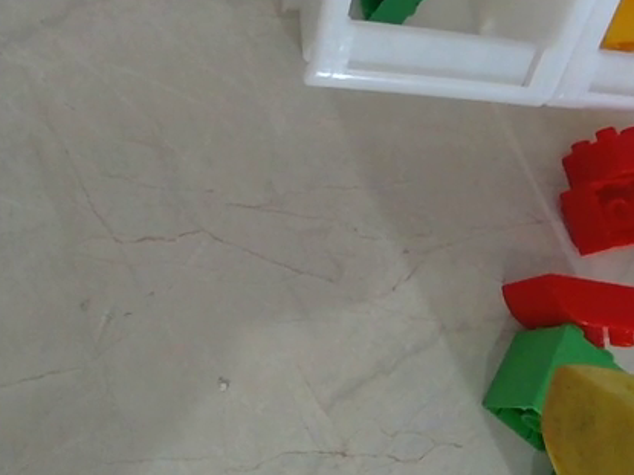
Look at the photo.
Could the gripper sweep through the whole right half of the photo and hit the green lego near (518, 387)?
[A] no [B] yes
B
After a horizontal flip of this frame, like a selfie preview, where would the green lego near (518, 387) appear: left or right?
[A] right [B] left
B
